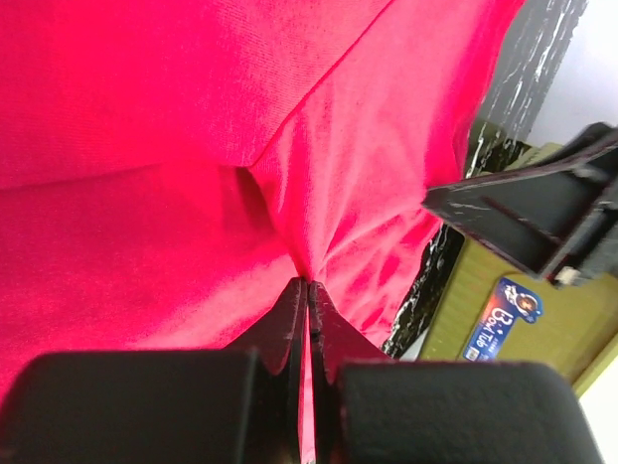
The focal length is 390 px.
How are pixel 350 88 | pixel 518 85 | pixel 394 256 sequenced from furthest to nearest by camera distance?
pixel 518 85 > pixel 394 256 > pixel 350 88

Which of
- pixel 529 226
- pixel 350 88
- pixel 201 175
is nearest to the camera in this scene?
pixel 201 175

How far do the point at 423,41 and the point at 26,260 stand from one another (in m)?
0.178

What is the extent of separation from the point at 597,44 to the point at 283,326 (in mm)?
559

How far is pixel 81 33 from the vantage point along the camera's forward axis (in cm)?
8.3

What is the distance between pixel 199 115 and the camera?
0.362 feet

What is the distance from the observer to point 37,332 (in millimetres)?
102

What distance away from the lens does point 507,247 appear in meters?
0.225

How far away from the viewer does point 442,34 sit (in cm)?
19.0

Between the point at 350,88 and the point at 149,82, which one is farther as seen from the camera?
the point at 350,88

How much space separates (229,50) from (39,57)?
4.6 centimetres

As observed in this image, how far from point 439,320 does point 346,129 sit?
33.1cm

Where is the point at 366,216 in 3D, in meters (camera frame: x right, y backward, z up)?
(0.029, -0.198, 0.008)

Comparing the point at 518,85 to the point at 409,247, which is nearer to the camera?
the point at 409,247

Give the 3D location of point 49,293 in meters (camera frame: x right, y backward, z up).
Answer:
(-0.068, -0.101, -0.016)

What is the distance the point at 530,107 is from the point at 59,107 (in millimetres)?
466

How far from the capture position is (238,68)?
0.372ft

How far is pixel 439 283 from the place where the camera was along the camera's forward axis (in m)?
0.470

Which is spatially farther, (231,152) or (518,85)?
(518,85)

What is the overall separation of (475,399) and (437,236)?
34.6 cm

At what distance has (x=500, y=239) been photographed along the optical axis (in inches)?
8.91

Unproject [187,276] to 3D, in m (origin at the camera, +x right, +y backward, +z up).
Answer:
(-0.041, -0.131, -0.015)

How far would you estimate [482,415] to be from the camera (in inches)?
1.49
